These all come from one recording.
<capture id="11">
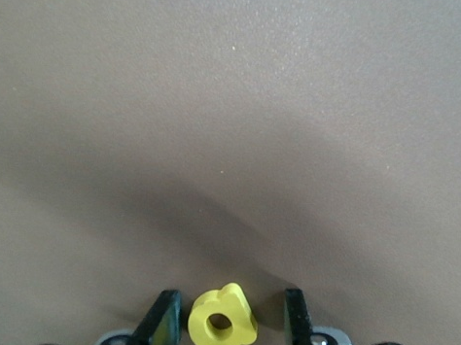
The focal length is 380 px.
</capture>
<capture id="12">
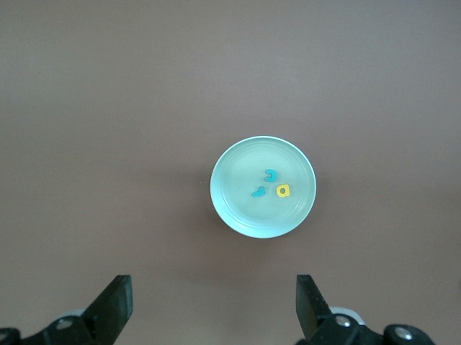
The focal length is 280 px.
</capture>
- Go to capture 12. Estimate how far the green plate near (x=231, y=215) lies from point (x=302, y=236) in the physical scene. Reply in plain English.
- The distance is about 15.1cm.
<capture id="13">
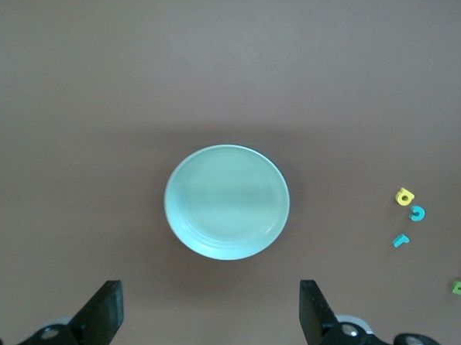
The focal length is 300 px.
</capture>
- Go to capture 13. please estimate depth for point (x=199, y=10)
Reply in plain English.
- Its depth is about 42.4cm.
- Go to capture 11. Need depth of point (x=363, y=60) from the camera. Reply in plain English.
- 13.7cm, roughly.
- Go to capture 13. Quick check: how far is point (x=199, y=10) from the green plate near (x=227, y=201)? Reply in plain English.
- Around 29.1cm.
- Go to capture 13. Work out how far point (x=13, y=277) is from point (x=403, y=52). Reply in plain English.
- Best guess: 75.4cm.
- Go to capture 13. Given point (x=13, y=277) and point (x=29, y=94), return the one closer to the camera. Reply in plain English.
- Point (x=29, y=94) sits closer.
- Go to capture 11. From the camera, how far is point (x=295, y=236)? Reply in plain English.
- 15.0cm, roughly.
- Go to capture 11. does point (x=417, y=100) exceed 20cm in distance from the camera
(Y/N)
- N
